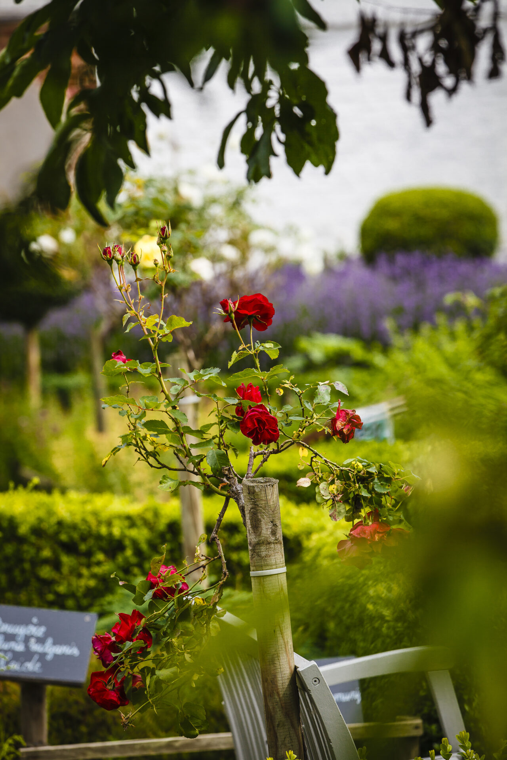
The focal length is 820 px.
Does the rose branch tied to stake seen at <214, 459> fit in 1 ft of space side to side?
a. No b. Yes
a
I'm curious how long the rose branch tied to stake seen at <214, 459> is.
a. 0.7 ft b. 1.6 ft c. 2.5 ft d. 1.0 ft
c
What's the distance from my viewpoint to the wooden stake seen at <34, 714>?
a. 4.0 ft b. 13.1 ft c. 7.3 ft
c
The red rose bloom seen at <368, 540> from the wooden stake seen at <34, 714>, distance?
a. 4.2 ft b. 2.8 ft
a
What's the depth of the red rose bloom seen at <368, 540> in this frame?
a. 4.6 ft b. 2.3 ft
a
